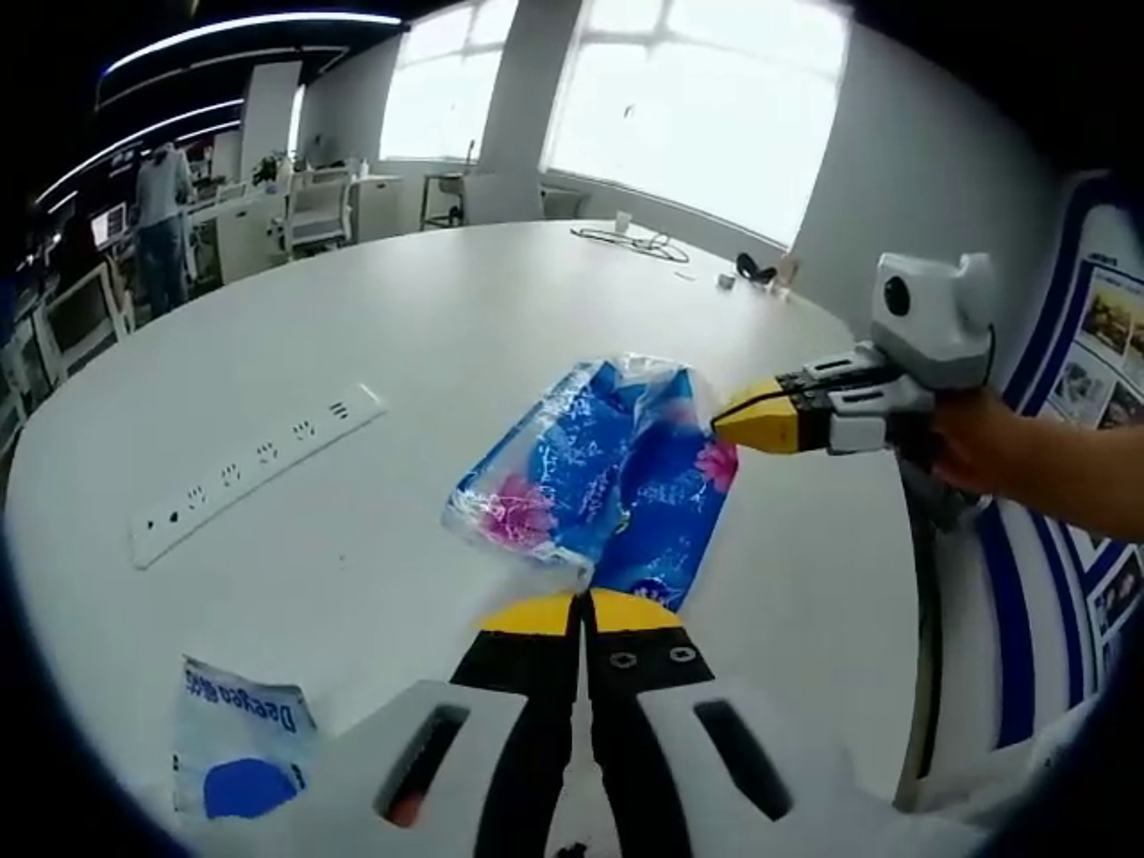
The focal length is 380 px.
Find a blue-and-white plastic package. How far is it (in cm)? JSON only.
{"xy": [610, 481], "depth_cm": 15.4}
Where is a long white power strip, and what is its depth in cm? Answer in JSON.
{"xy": [276, 451], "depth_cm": 24.4}
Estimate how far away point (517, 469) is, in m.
0.154
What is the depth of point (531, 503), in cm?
14.1
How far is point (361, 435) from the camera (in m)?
0.287
